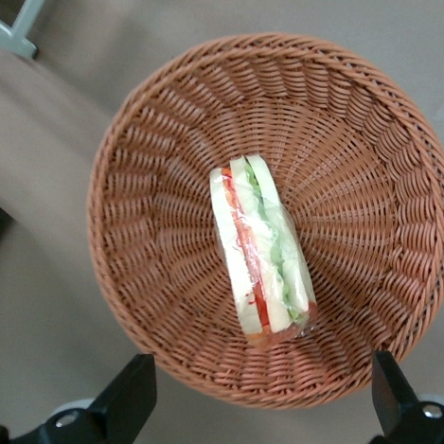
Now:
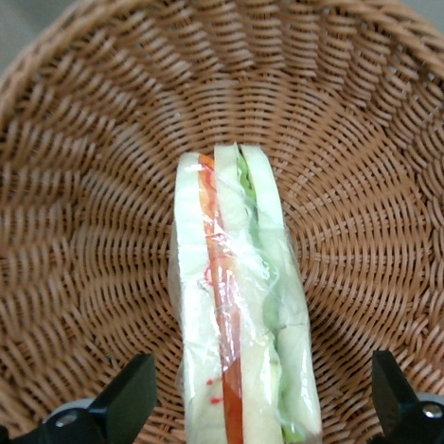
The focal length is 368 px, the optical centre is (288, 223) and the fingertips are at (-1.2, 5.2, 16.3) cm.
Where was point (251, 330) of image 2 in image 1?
[264, 265]
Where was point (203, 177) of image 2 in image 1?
[226, 183]
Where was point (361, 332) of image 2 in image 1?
[357, 264]
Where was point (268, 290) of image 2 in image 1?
[272, 243]
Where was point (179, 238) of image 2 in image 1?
[218, 223]
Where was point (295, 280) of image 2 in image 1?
[288, 235]
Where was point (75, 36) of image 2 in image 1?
[151, 95]
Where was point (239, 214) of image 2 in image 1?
[251, 202]
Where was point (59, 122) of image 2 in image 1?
[140, 146]
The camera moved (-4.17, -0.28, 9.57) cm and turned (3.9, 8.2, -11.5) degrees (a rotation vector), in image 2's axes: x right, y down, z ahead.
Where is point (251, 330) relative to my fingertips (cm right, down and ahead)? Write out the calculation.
Same point in image 1: (264, 265)
Lens distortion: small
Without the rotation = (264, 265) rotated by (-3.9, -8.2, 11.5) degrees = (199, 280)
Disparity in x = 199 - 251 = -52 px
Pixels from centre = 199 - 288 = -89 px
Depth = (focal length * move right - pixels from centre * move ahead) / disparity = (368 * (-4.17) - (-89) * 9.57) / (-52) = (-1534.56 - (-851.73)) / (-52) = -682.83 / (-52) = 13.1 cm
Right of the camera = (x - centre x) * depth / focal length = (251 - 288) * 13.1 / 368 = -1.3 cm
Down from the camera = (y - centre y) * depth / focal length = (330 - 223) * 13.1 / 368 = 3.8 cm
Offset = (right, down, depth) - fingertips = (-1.3, 3.8, 13.1) - (-1.2, 5.2, 16.3) = (-0.1, -1.4, -3.2) cm
Is that point where the fingertips would close? no
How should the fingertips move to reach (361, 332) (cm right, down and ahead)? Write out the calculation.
Same point in image 1: (357, 264)
Lens distortion: small
Without the rotation = (357, 264) rotated by (-3.9, -8.2, 11.5) degrees = (292, 296)
Disparity in x = 292 - 361 = -69 px
Pixels from centre = 292 - 288 = 4 px
Depth = (focal length * move right - pixels from centre * move ahead) / disparity = (368 * (-4.17) - 4 * 9.57) / (-69) = (-1534.56 - 38.28) / (-69) = -1572.84 / (-69) = 22.8 cm
Right of the camera = (x - centre x) * depth / focal length = (361 - 288) * 22.8 / 368 = 4.5 cm
Down from the camera = (y - centre y) * depth / focal length = (332 - 223) * 22.8 / 368 = 6.8 cm
Offset = (right, down, depth) - fingertips = (4.5, 6.8, 22.8) - (-1.2, 5.2, 16.3) = (5.7, 1.6, 6.5) cm
Is that point where the fingertips would close? no
